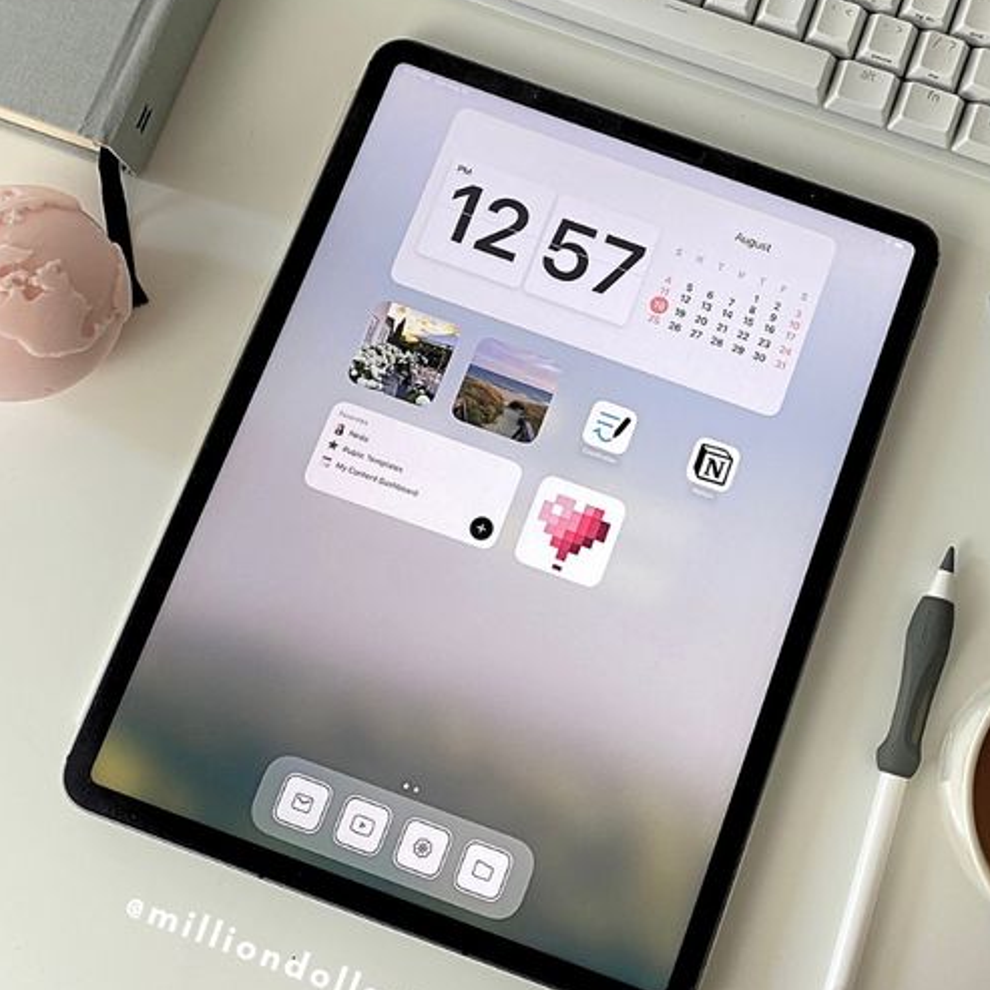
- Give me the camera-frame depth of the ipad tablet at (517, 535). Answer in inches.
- about 31.4 in
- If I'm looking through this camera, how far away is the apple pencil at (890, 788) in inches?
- about 31.1 in
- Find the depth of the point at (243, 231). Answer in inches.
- about 32.6 in
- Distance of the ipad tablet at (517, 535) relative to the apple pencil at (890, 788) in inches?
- about 5.5 in
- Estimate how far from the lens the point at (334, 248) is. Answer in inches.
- about 32.1 in
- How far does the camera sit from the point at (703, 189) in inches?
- about 32.4 in
